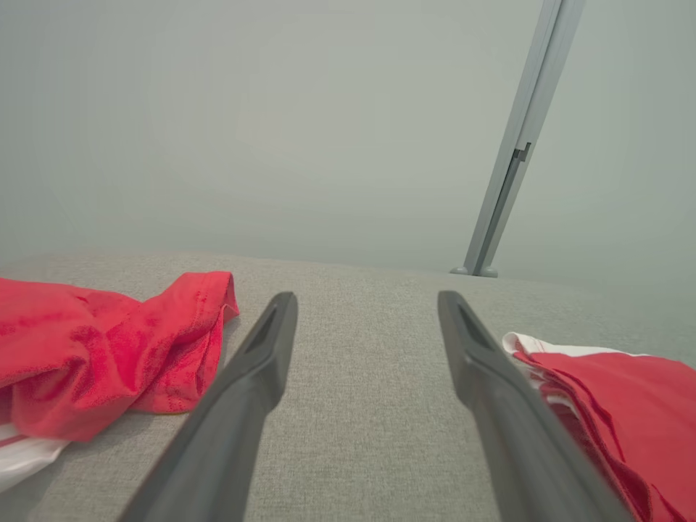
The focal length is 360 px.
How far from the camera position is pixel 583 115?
62.0cm

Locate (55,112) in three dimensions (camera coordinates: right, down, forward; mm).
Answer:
(-466, -238, 593)

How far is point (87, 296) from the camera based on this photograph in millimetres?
251

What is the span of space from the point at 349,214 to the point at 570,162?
1.434ft

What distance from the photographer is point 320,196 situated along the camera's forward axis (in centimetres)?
67.0

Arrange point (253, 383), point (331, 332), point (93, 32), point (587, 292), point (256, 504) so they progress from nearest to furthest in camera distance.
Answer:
point (253, 383), point (256, 504), point (331, 332), point (587, 292), point (93, 32)

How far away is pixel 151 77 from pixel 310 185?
0.291m

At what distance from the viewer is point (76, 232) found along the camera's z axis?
68.7 centimetres

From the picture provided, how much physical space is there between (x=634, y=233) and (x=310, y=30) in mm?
761

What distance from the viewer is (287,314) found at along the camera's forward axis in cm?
9.5

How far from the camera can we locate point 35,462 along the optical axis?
17.0 cm

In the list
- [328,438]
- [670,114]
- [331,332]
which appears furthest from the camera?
[670,114]

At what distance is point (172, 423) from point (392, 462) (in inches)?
5.02

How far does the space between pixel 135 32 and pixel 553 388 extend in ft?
2.273

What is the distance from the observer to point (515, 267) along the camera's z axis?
2.517 feet

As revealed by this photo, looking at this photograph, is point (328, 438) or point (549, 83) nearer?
point (328, 438)

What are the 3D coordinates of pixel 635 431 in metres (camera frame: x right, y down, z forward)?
(0.148, 0.088, 0.165)

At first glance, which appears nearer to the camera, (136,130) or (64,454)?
(64,454)

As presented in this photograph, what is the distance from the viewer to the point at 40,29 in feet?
1.772

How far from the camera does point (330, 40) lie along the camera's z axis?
0.559m

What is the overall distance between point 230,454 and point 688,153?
942 mm

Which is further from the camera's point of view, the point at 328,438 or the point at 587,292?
the point at 587,292

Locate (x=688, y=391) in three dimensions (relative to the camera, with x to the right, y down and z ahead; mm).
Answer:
(210, 80, 194)
